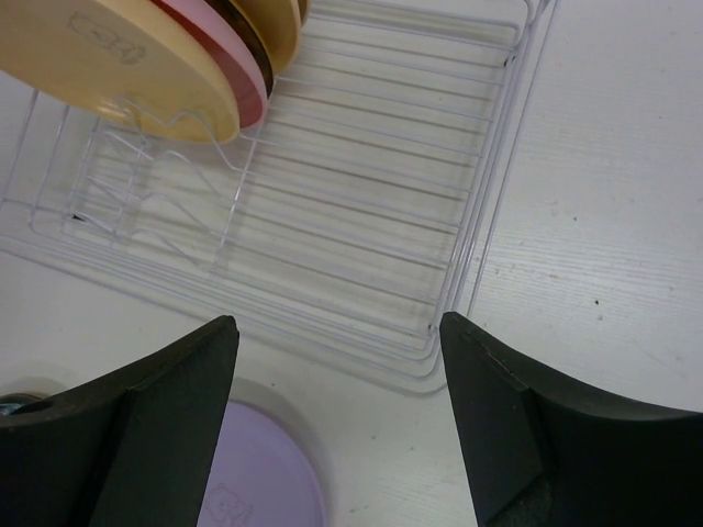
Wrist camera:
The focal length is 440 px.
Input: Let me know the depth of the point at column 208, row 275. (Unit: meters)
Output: 0.397 m.
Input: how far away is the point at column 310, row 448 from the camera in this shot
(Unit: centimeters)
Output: Around 36.4 cm.
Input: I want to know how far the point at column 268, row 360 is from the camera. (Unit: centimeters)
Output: About 37.8 cm from the camera.
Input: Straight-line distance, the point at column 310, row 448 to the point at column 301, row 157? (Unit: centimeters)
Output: 25.3 cm
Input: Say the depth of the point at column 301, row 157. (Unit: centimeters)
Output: Looks like 39.1 cm.
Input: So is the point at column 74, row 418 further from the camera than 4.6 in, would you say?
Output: no
